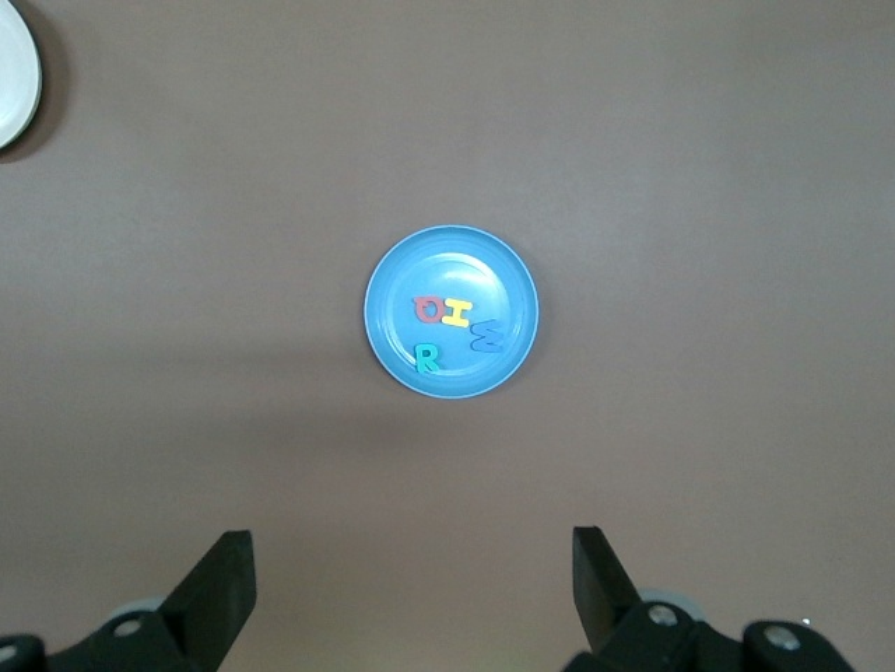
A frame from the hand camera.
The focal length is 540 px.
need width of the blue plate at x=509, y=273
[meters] 0.199 m
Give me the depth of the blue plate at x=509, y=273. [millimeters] 623 mm
